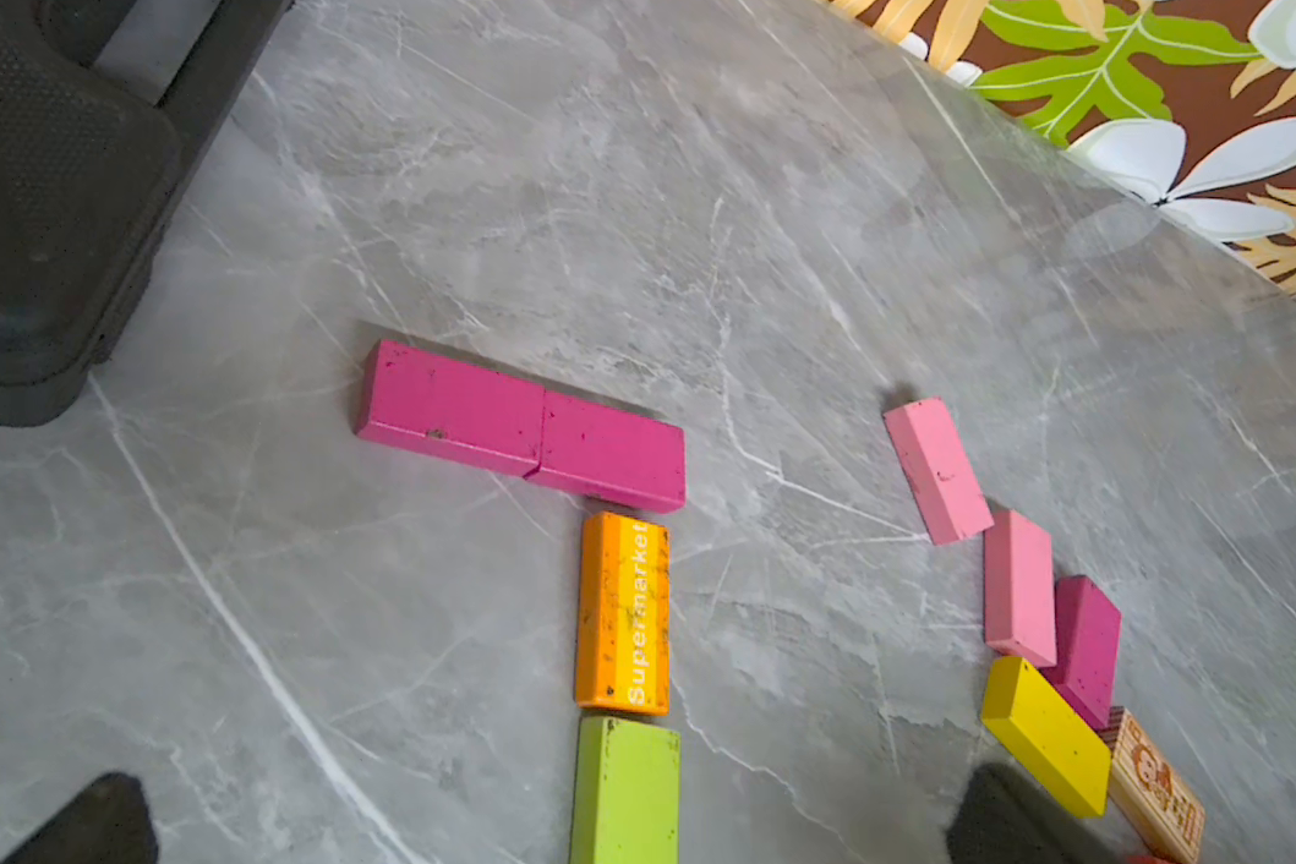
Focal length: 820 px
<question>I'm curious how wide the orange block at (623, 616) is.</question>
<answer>About 3.1 cm.</answer>
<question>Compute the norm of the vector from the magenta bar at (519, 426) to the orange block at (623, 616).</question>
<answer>About 6.8 cm.</answer>
